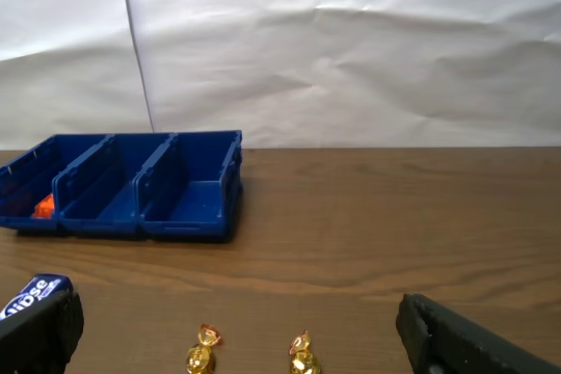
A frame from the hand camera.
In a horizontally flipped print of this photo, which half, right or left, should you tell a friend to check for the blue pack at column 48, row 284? Right.
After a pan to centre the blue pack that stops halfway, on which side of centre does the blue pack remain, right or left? Left.
